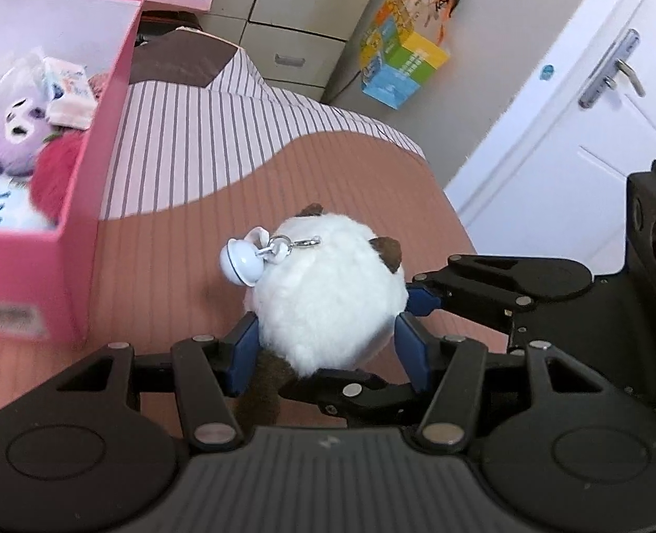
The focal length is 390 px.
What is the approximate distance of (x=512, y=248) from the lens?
3.499 feet

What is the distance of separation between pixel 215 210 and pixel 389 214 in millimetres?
180

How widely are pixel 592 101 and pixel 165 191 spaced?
32.27 inches

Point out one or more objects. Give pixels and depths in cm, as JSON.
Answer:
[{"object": "white plush ball", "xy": [325, 297], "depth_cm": 15.2}, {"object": "purple plush", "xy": [4, 138], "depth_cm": 19.7}, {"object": "salmon bedspread", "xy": [349, 180], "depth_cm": 39.8}]

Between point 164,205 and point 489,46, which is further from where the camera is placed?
point 489,46

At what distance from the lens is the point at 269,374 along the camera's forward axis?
0.494ft

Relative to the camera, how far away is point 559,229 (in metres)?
1.038

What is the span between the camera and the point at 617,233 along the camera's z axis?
118.4 cm

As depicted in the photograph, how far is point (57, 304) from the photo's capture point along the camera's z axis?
145mm

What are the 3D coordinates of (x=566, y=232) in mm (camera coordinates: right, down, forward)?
(759, -91, 1072)

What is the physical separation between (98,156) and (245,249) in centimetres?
12.2

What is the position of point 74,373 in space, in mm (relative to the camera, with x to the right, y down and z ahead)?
(-58, 26, 74)

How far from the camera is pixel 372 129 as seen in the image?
485 millimetres

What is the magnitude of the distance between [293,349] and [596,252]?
1.546 meters

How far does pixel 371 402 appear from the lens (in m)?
0.128

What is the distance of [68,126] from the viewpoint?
233mm

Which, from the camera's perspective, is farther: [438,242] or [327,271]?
[438,242]

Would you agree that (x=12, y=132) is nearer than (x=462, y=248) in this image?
Yes
